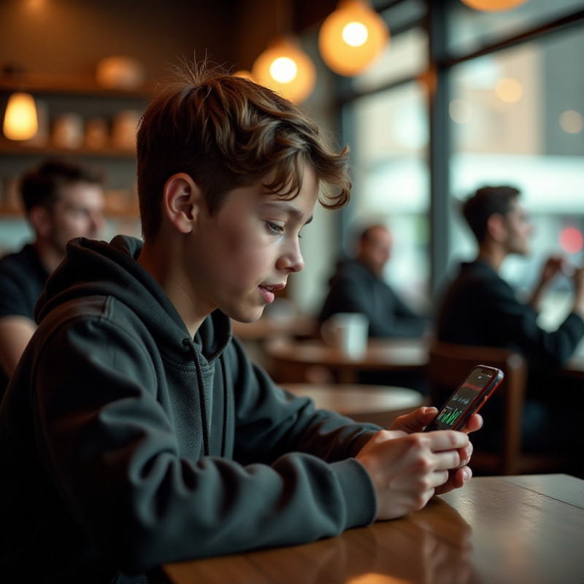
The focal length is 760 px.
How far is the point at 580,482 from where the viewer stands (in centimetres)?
116

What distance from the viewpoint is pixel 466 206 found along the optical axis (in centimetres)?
336

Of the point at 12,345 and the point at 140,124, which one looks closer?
the point at 140,124

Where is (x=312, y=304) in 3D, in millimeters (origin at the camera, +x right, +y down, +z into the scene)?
(180, 115, 6828)

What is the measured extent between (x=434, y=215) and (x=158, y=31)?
128 inches

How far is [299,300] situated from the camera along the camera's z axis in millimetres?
6820

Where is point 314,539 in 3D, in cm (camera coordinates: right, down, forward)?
(3, 28, 86)

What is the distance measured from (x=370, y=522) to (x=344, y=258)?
4.18 m

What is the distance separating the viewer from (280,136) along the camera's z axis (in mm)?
1087

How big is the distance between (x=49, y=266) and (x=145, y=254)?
1482mm

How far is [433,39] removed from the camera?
5.09 m

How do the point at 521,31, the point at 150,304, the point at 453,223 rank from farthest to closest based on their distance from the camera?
the point at 453,223 → the point at 521,31 → the point at 150,304

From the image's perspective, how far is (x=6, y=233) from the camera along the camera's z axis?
6414 millimetres

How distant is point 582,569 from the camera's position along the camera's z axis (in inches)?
31.6

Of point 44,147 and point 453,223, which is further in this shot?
point 44,147

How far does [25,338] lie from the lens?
2154 mm

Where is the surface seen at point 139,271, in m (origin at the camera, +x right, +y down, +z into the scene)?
(-0.22, -0.03, 1.08)

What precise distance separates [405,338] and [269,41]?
3.07 m

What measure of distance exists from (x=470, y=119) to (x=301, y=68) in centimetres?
129

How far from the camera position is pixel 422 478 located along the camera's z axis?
94 centimetres

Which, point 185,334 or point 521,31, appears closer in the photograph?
point 185,334

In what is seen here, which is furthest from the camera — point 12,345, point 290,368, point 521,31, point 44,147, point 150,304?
point 44,147

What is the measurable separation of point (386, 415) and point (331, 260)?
4.96 meters
